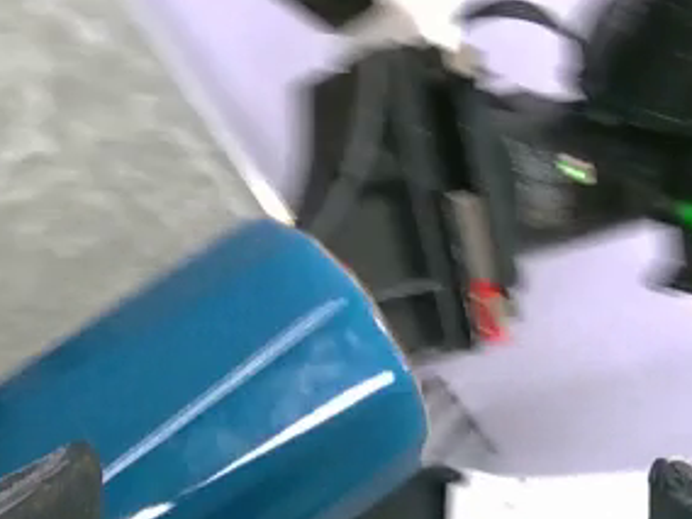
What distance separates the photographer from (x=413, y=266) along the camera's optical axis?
0.309m

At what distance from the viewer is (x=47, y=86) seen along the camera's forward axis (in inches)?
29.52

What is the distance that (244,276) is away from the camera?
0.769 feet

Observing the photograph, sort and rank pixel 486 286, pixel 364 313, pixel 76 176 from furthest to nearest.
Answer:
pixel 76 176, pixel 486 286, pixel 364 313

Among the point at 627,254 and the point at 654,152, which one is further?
the point at 627,254

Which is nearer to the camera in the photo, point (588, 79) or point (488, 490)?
point (588, 79)

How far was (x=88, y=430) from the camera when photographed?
20.9 centimetres

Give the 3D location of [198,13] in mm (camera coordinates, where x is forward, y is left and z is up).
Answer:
(921, 135, 225)

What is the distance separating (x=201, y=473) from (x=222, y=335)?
0.107 ft

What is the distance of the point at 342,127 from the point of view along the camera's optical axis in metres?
0.315

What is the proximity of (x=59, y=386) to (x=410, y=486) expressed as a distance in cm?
39.7

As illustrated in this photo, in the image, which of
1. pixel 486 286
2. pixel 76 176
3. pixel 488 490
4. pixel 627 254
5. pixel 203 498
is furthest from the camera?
pixel 627 254

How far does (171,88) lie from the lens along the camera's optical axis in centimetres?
85.4

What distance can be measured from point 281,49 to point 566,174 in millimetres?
595

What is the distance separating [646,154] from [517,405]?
56.6 cm

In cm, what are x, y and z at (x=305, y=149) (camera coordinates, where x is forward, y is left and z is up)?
(33.4, 1.3, 3.7)

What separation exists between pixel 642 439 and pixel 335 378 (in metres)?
0.682

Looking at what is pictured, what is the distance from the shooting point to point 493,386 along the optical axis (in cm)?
89.1

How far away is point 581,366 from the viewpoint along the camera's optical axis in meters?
0.840

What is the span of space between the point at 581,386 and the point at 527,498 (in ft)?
0.996

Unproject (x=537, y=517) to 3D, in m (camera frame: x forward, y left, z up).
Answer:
(0.552, -0.114, -0.154)

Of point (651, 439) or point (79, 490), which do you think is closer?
point (79, 490)

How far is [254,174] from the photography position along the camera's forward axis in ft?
2.867
